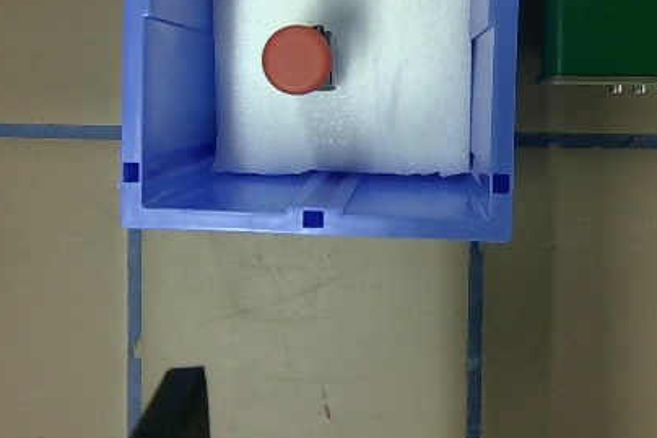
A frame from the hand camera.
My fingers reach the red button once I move 5.6 cm left, 5.9 cm up and 25.9 cm forward.
